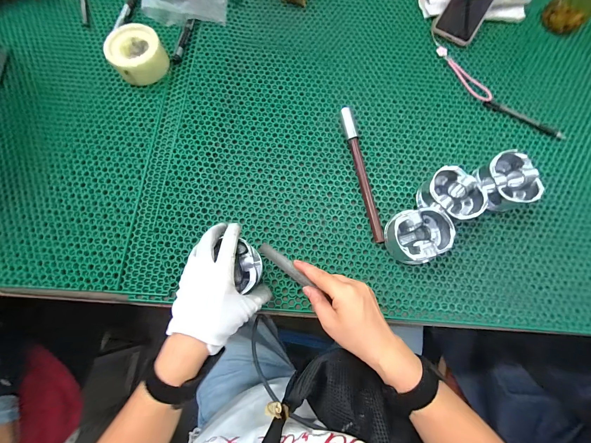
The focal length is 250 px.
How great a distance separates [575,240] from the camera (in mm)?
420

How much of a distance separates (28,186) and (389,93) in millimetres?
673

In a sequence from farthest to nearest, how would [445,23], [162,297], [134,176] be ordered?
[445,23], [134,176], [162,297]

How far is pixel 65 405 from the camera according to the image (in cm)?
56.3

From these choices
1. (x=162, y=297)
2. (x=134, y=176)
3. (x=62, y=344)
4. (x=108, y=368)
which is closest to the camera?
(x=162, y=297)

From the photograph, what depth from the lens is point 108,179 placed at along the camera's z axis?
0.440m

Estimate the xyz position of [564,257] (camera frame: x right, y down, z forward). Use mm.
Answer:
(440, 59, 415)

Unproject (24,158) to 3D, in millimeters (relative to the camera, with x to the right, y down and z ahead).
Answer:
(-490, -114, 459)

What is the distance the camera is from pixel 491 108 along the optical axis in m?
0.476

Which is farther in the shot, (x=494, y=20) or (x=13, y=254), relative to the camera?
(x=494, y=20)

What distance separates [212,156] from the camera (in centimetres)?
45.0

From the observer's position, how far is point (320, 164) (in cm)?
44.9

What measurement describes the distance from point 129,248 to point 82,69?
391mm

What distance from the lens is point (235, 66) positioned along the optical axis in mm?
498

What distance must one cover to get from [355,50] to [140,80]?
420 millimetres

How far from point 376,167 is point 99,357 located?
0.827 meters

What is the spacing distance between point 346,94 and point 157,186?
384 mm

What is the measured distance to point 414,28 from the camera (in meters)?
0.525

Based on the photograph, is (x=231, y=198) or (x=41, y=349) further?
(x=41, y=349)

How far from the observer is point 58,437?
557 millimetres

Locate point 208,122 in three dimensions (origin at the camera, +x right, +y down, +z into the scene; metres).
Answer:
(-0.159, -0.182, 0.466)

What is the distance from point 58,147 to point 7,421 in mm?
428

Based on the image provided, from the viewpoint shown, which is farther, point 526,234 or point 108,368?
point 108,368
